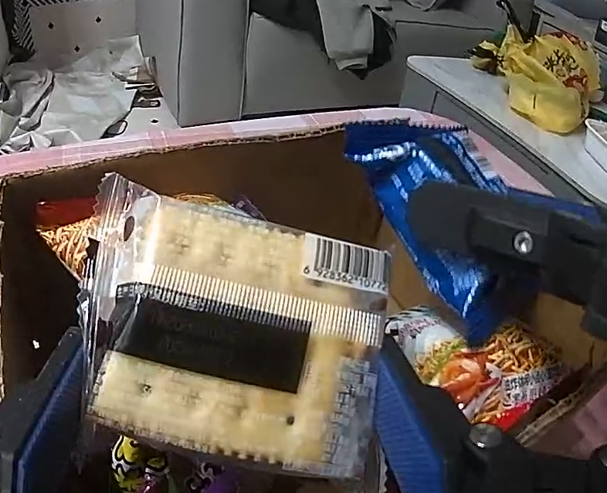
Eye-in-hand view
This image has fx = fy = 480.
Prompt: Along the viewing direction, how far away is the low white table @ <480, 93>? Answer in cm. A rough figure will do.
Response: ~99 cm

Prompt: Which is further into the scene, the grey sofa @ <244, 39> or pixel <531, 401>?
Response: The grey sofa @ <244, 39>

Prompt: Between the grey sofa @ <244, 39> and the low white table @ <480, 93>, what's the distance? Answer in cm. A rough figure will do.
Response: ~67 cm

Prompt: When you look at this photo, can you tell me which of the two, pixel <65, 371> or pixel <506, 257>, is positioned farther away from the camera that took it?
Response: Pixel <506, 257>

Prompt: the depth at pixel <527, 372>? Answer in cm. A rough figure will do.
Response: ~14 cm

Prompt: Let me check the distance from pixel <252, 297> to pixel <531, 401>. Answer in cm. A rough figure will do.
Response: ~10 cm

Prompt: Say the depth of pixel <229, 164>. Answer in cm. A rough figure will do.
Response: ~20 cm

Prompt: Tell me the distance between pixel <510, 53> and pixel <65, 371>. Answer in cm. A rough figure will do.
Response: ~108 cm

